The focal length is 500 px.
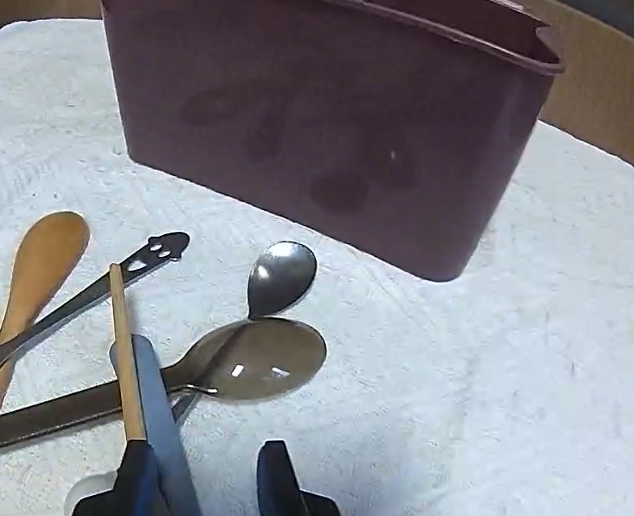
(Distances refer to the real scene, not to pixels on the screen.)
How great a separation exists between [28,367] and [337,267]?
127 millimetres

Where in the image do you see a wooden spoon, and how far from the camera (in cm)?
(47, 252), 18.2 cm

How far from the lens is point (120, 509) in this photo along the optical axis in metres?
0.080

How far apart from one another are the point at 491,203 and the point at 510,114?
4.1 cm

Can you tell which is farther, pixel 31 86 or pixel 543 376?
pixel 31 86

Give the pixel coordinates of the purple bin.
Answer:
[322,118]

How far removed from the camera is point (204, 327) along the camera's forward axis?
0.577 ft

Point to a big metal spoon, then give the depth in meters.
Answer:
[256, 356], 0.167 meters

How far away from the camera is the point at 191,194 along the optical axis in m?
0.226

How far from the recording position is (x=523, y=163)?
0.296 m

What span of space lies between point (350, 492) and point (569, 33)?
336mm

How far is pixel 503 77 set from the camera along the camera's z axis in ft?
0.463

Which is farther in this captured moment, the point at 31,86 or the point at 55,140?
the point at 31,86

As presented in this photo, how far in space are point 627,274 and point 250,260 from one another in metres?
0.207

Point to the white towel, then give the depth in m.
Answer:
(490,424), 0.165 m

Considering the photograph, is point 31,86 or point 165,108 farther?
point 31,86

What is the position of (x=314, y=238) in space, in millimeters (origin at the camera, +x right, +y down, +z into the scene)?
(-1, -8, 216)

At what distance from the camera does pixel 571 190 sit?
286 millimetres

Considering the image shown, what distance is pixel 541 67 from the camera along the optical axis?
0.134 meters

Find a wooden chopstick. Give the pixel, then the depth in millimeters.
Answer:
(127,360), 143 millimeters

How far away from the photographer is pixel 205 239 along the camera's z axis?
8.16 inches

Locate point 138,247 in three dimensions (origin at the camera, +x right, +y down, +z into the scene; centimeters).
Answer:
(-7.4, -0.5, 19.9)
